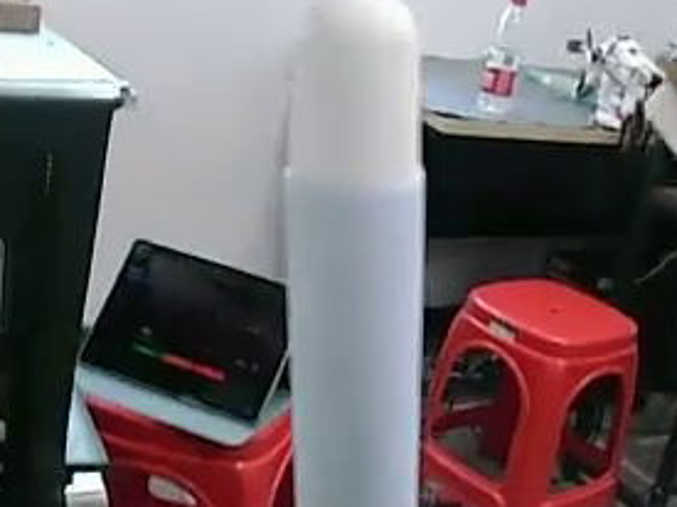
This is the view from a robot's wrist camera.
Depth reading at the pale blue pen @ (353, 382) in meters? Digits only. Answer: 0.11
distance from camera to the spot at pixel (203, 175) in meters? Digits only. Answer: 2.72
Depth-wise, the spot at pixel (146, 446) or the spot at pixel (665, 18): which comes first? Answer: spot at pixel (146, 446)
